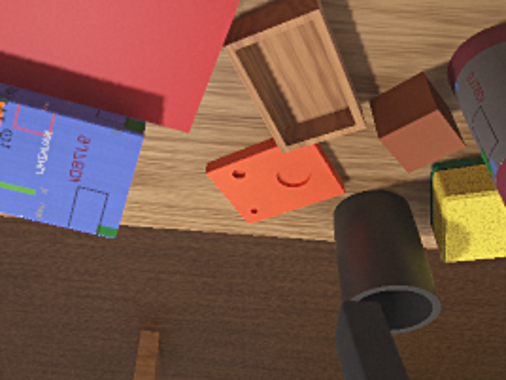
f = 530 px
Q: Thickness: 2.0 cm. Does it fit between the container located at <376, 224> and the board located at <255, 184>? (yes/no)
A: No
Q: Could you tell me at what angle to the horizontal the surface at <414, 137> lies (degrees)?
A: 0
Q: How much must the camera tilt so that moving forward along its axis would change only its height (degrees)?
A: 48
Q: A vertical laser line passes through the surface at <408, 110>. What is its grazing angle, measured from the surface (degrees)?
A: 1
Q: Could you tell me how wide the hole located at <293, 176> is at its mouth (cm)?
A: 2.2
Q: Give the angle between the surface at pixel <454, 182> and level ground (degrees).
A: 90
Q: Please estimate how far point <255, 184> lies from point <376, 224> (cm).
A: 8.0
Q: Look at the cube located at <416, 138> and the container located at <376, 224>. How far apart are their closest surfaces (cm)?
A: 4.9
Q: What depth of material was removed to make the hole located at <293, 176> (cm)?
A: 0.3
